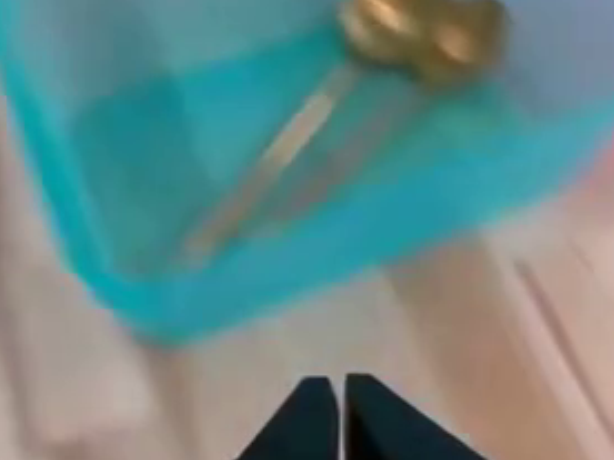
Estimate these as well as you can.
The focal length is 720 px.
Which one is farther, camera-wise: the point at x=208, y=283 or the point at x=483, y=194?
the point at x=483, y=194
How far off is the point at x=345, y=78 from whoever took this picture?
about 29.3 cm
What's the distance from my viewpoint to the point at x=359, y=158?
about 27.5 cm
